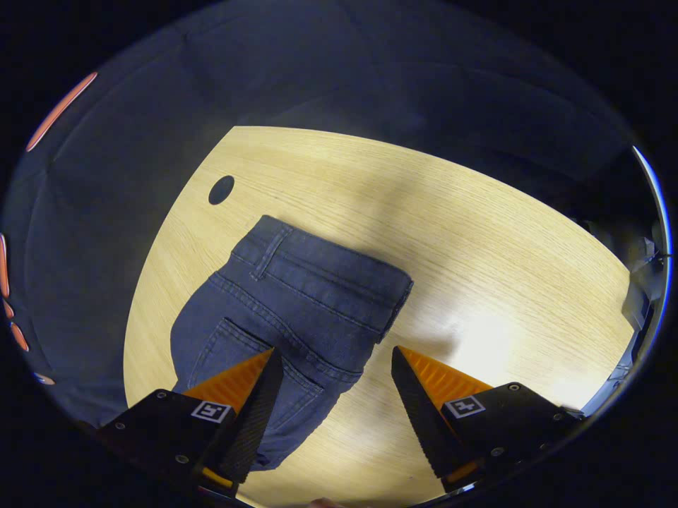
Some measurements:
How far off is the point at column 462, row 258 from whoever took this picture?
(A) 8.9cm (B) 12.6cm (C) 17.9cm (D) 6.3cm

C

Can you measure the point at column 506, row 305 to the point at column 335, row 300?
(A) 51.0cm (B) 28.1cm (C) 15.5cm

C

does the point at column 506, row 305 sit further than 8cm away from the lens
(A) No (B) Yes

B

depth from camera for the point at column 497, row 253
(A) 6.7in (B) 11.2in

A

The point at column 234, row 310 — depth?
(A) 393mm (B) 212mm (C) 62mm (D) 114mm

B

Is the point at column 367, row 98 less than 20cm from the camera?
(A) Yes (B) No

B

